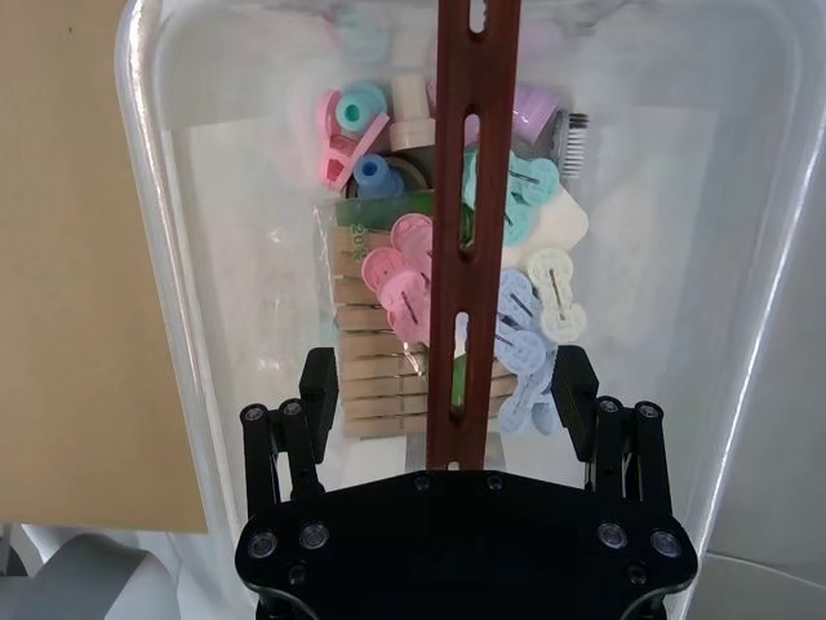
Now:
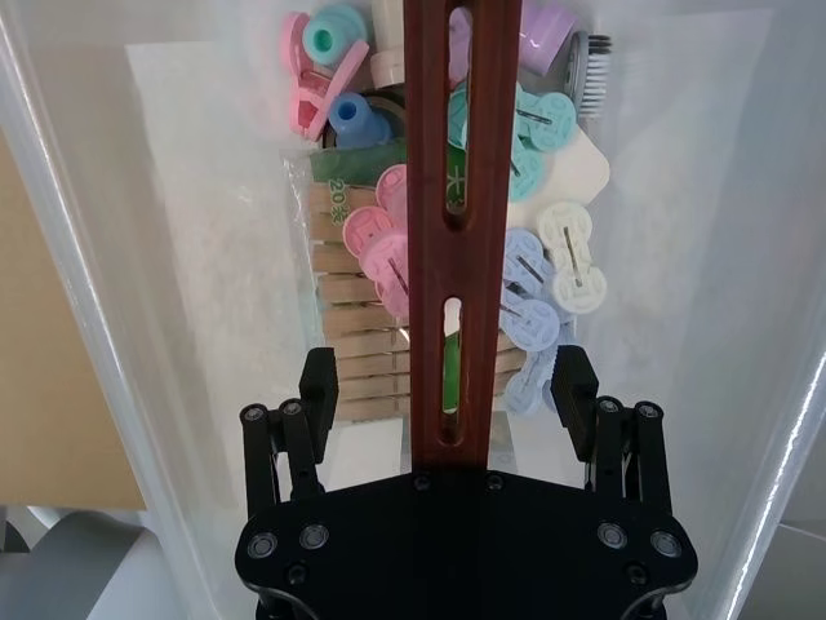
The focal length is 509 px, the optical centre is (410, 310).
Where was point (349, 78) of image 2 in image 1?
[372, 142]
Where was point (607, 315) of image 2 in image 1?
[588, 347]
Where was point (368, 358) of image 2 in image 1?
[377, 380]
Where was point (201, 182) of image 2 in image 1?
[241, 224]
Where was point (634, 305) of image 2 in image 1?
[611, 338]
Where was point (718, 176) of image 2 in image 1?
[678, 229]
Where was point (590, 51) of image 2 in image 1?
[570, 125]
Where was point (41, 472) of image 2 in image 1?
[58, 490]
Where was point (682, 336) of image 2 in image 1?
[653, 366]
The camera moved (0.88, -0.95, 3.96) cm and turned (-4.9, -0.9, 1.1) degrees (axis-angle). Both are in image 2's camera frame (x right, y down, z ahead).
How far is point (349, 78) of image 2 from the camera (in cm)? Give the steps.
Same point in image 1: (372, 142)
Lens distortion: small
Corrected for the turn = (372, 142) rotated by (4.9, 0.9, -1.1) degrees = (375, 93)
Disparity in x = 375 - 349 = 26 px
Pixels from centre = 375 - 410 = -35 px
Depth = (focal length * move right - pixels from centre * move ahead) / disparity = (509 * 0.88 - (-35) * 3.96) / 26 = (447.92 - (-138.6)) / 26 = 586.52 / 26 = 22.6 cm
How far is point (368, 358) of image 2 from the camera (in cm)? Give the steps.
Same point in image 1: (377, 380)
Lens distortion: small
Corrected for the turn = (377, 380) rotated by (4.9, 0.9, -1.1) degrees = (386, 337)
Disparity in y = 337 - 358 = -21 px
Pixels from centre = 337 - 310 = 27 px
Depth = (focal length * move down - pixels from centre * move ahead) / disparity = (509 * (-0.95) - 27 * 3.96) / (-21) = (-483.55 - 106.92) / (-21) = -590.47 / (-21) = 28.1 cm
